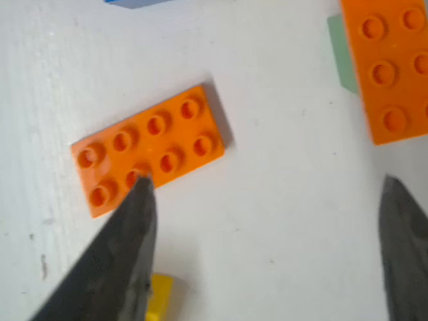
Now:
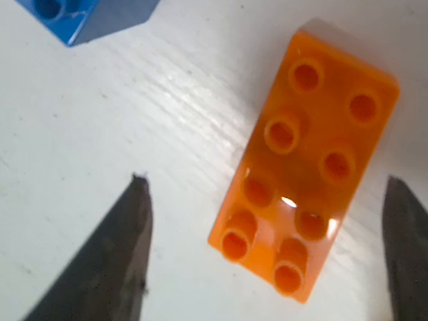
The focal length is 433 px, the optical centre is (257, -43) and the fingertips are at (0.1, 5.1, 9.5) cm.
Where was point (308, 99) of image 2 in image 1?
[180, 121]
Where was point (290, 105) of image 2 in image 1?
[168, 115]
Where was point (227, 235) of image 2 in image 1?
[84, 150]
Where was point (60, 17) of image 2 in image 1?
out of view
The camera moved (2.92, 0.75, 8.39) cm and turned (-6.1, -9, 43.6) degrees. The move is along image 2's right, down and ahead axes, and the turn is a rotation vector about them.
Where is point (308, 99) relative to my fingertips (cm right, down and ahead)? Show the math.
In image 1: (180, 121)
Lens distortion: small, but non-square pixels can throw off triangulation
Estimated depth: about 11.7 cm
Right of the camera: about 1.4 cm
Down from the camera: about 3.6 cm
From the fingertips = (right, down, depth) - fingertips = (1.4, 3.6, 11.7) - (0.1, 5.1, 9.5) = (1.3, -1.5, 2.2) cm
Between the fingers? no
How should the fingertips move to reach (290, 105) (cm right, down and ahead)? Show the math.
In image 1: (168, 115)
Lens distortion: small, but non-square pixels can throw off triangulation
Estimated depth: about 11.8 cm
Right of the camera: about 0.9 cm
Down from the camera: about 3.8 cm
From the fingertips = (right, down, depth) - fingertips = (0.9, 3.8, 11.8) - (0.1, 5.1, 9.5) = (0.8, -1.3, 2.3) cm
Between the fingers? no
